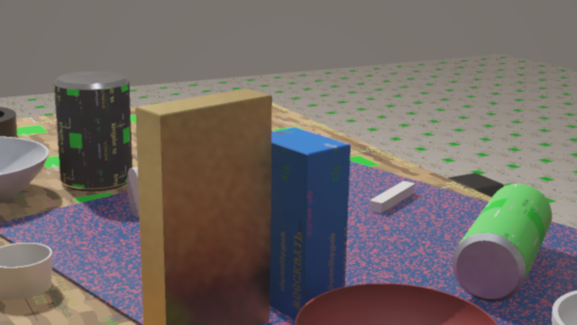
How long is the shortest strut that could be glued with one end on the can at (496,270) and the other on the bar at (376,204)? 10.4 centimetres
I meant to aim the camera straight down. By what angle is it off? 73°
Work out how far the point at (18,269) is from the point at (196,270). 15.9 centimetres
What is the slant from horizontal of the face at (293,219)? 90°
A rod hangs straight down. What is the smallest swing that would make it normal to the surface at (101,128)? 90°
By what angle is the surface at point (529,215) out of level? 37°
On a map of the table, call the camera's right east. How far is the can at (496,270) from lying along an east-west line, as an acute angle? 65°
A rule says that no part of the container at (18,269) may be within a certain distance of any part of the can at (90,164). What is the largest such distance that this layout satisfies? 19.1 centimetres
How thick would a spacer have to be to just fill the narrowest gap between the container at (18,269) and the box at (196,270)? 11.9 centimetres
